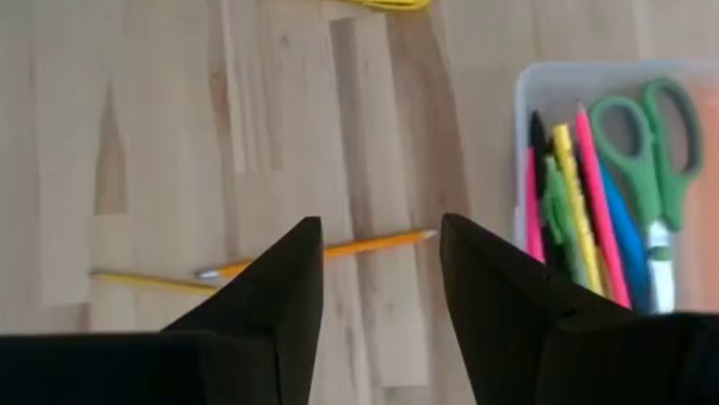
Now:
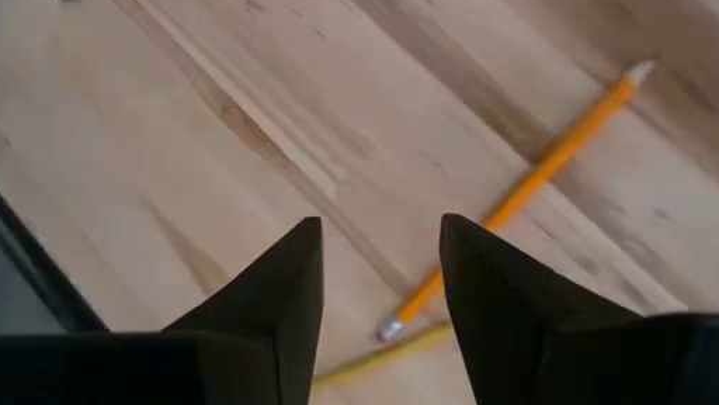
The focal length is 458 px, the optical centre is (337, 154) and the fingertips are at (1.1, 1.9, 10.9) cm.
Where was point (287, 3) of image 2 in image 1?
[303, 57]
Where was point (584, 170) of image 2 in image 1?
[374, 261]
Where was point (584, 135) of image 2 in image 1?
[387, 243]
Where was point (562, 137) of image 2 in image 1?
[377, 238]
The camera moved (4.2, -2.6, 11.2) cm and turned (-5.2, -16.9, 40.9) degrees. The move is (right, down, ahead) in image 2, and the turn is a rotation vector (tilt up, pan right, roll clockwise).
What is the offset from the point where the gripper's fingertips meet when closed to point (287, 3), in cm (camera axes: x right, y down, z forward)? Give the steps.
Match in image 1: (303, 57)
Lens distortion: small
Without the rotation = (303, 57) rotated by (5.2, 16.9, -40.9) degrees = (357, 16)
Disparity in x = 357 - 287 = 70 px
Pixels from centre = 357 - 337 = 20 px
Depth = (focal length × move right - pixels from centre × move ahead) / disparity = (458 × 4.2 - 20 × 11.2) / 70 = (1923.6 - 224) / 70 = 1699.6 / 70 = 24.3 cm
Right of the camera = (x - centre x) × depth / focal length = (287 - 337) × 24.3 / 458 = -2.7 cm
Down from the camera = (y - centre y) × depth / focal length = (3 - 154) × 24.3 / 458 = -8.0 cm
From the fingertips = (right, down, depth) - fingertips = (-2.7, -8.0, 24.3) - (1.1, 1.9, 10.9) = (-3.8, -9.9, 13.4) cm
Would the fingertips close on that exact spot? no
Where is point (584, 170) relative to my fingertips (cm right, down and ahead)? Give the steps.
Match in image 1: (374, 261)
Lens distortion: small
Without the rotation = (374, 261) rotated by (5.2, 16.9, -40.9) degrees = (558, 126)
Disparity in y = 126 - 170 = -44 px
Pixels from centre = 126 - 154 = -28 px
Depth = (focal length × move down - pixels from centre × move ahead) / disparity = (458 × (-2.6) - (-28) × 11.2) / (-44) = (-1190.8 - (-313.6)) / (-44) = -877.2 / (-44) = 19.9 cm
Right of the camera ≈ 10.9 cm
Down from the camera ≈ 0.7 cm
From the fingertips = (right, down, depth) - fingertips = (10.9, 0.7, 19.9) - (1.1, 1.9, 10.9) = (9.8, -1.2, 9.0) cm
Would the fingertips close on that exact spot? no
